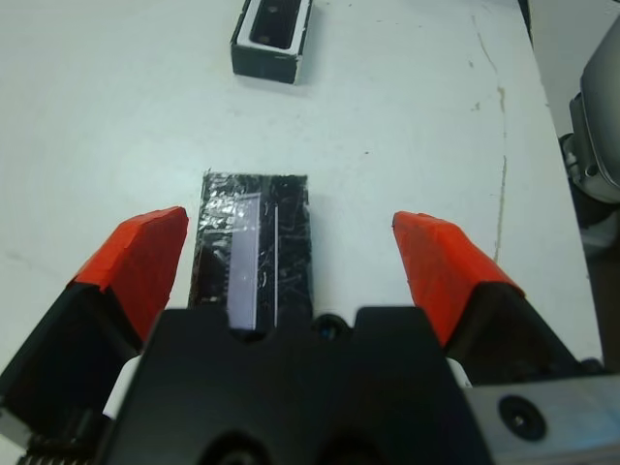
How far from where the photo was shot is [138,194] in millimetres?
172

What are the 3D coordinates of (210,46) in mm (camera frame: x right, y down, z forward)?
(-62, -153, 224)

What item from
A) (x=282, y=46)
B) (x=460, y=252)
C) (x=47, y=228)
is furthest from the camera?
(x=282, y=46)

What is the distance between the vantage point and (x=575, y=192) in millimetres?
246

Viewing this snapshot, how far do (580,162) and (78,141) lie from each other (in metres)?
0.381

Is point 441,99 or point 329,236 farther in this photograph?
point 441,99

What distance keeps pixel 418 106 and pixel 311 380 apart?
0.224 meters

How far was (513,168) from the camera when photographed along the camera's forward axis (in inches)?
7.73

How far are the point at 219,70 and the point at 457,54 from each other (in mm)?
194

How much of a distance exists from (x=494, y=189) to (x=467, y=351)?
5.92 inches

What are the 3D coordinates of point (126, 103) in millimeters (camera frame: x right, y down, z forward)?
(-112, -95, 197)

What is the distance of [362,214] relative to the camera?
176 millimetres

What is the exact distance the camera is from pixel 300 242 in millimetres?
135

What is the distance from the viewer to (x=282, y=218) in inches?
5.50

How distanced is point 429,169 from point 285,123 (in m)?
0.101

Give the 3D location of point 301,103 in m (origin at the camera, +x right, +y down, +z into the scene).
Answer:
(0.007, -0.100, 0.207)

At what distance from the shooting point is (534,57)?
24.3 centimetres

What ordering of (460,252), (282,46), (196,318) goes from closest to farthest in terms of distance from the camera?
1. (196,318)
2. (460,252)
3. (282,46)

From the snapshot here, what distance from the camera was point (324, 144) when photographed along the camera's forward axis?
7.64 inches

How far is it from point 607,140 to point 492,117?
0.084m

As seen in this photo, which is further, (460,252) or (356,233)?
(356,233)

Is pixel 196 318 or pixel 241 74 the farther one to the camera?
pixel 241 74

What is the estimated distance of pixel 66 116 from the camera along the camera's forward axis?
0.624 ft
